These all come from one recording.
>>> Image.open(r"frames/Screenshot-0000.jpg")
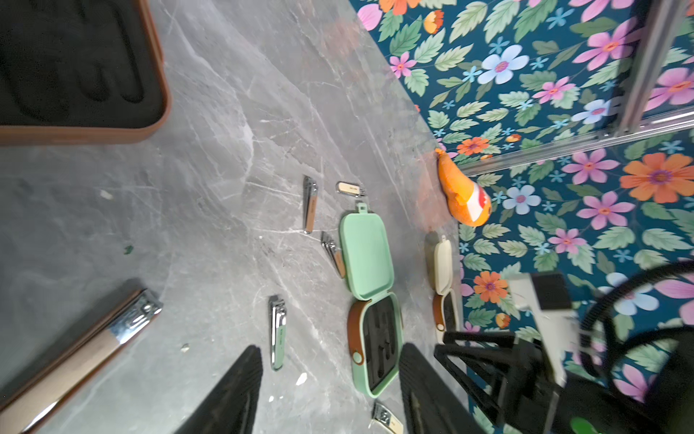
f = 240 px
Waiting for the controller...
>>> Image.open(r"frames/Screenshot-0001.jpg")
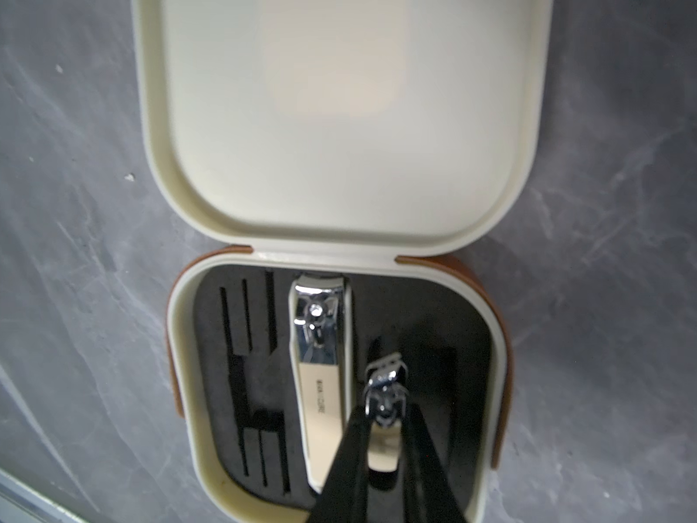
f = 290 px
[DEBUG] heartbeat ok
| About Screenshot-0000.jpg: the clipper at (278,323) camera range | 22.0 centimeters. |
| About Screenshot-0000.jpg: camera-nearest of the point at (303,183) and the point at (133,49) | The point at (133,49). |
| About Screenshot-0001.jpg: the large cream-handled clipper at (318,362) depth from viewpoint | 9.5 centimeters. |
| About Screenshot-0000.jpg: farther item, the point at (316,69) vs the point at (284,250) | The point at (316,69). |
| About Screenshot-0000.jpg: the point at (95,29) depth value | 14.0 centimeters. |
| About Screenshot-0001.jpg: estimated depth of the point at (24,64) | 10.5 centimeters. |
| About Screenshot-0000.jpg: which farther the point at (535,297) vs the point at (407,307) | The point at (407,307). |
